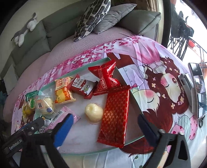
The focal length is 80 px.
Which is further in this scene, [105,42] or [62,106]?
[105,42]

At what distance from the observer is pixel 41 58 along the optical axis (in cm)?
63.0

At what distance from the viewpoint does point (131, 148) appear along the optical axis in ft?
0.399

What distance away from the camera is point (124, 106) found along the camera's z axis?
5.58 inches

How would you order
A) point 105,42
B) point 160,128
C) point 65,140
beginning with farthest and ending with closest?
point 105,42
point 65,140
point 160,128

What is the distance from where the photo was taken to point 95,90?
7.55 inches

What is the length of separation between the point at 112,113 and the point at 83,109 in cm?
8.0

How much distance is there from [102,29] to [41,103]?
53.2 centimetres

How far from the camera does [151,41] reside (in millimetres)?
296

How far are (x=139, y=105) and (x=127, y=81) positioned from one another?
73mm

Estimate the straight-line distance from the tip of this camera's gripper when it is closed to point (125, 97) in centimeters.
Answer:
5.0

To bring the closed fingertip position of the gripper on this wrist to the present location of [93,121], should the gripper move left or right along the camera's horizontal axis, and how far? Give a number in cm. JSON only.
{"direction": "left", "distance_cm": 2.5}

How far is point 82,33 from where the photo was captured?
1.350 feet

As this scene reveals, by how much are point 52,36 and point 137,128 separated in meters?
1.109

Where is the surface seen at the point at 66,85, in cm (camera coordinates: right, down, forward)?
(-10.6, -1.4, 20.1)

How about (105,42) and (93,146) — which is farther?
(105,42)

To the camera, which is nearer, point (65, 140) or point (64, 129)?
point (64, 129)

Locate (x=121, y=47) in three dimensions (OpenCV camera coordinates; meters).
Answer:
(0.072, -0.192, 0.306)

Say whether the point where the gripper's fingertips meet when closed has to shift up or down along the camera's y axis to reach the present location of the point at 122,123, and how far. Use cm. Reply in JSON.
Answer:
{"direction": "down", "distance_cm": 2.0}

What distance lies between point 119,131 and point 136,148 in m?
0.059

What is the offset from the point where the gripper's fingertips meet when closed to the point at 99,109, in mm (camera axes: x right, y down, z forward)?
(-12, 0, 25)

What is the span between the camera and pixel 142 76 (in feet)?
0.667

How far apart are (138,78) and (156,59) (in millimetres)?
128

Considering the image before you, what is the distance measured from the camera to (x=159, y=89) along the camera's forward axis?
169 millimetres

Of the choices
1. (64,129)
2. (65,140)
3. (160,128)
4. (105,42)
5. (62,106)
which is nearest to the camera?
(64,129)

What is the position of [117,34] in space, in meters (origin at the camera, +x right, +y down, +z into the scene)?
(0.077, -0.358, 0.401)

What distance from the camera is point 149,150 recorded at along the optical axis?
0.354 feet
